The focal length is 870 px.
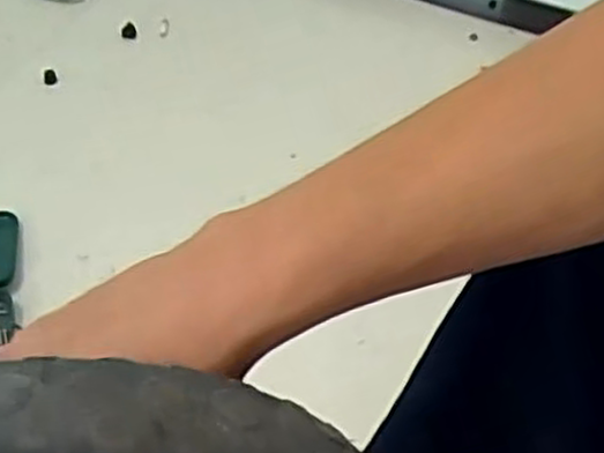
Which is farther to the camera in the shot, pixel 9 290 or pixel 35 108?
pixel 35 108

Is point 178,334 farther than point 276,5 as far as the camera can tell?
No

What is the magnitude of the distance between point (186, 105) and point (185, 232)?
218 mm

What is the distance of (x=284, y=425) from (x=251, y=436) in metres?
0.014

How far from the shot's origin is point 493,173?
29.1 centimetres

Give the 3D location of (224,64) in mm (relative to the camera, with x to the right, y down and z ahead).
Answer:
(-107, -223, 1190)

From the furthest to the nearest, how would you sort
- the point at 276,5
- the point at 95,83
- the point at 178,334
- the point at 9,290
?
the point at 276,5, the point at 95,83, the point at 9,290, the point at 178,334

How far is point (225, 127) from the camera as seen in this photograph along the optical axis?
3.622 feet

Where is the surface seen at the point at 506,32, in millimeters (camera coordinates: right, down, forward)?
(288, -275, 1282)

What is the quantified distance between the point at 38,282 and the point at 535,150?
0.693 m

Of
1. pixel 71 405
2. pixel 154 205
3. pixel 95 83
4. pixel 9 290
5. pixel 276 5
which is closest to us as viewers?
pixel 71 405

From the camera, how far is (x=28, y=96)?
1.078 metres

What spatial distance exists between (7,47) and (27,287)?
15.03 inches

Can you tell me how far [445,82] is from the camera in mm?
1266

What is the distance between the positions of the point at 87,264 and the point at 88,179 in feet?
0.385

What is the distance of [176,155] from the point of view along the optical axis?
41.80 inches

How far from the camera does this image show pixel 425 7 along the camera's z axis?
1.281m

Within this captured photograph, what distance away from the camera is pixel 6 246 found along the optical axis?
926 millimetres

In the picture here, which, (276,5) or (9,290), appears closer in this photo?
(9,290)

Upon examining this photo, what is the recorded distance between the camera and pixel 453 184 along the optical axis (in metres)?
0.291

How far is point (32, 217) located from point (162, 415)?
74.8 centimetres

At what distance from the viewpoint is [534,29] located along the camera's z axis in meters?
1.288

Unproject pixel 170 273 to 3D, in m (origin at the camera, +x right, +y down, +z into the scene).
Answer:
(-0.046, 0.017, 0.304)
